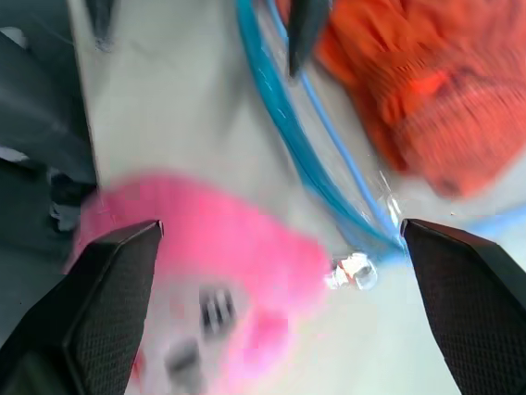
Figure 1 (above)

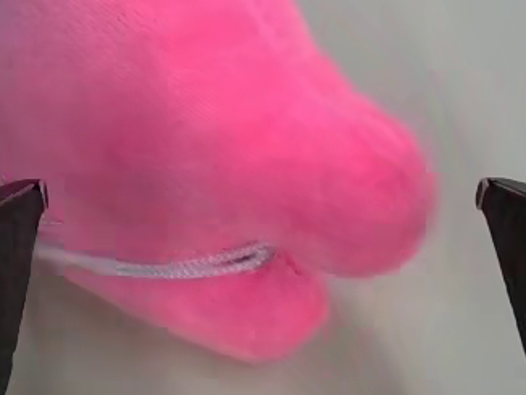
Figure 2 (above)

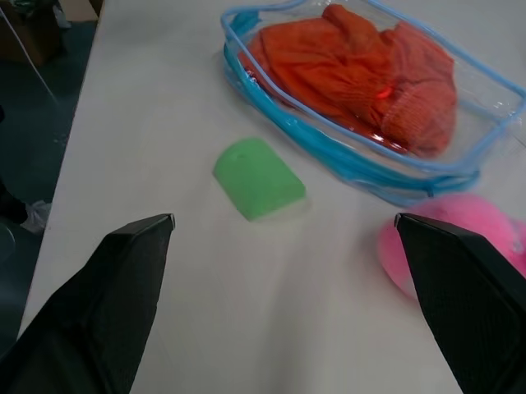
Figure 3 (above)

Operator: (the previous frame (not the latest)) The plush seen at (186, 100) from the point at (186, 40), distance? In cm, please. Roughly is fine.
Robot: 1 cm
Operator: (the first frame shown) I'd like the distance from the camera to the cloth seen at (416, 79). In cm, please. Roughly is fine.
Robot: 19 cm
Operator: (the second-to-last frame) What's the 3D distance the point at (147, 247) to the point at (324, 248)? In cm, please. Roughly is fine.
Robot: 3 cm
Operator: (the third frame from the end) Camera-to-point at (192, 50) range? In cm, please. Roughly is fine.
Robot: 23 cm
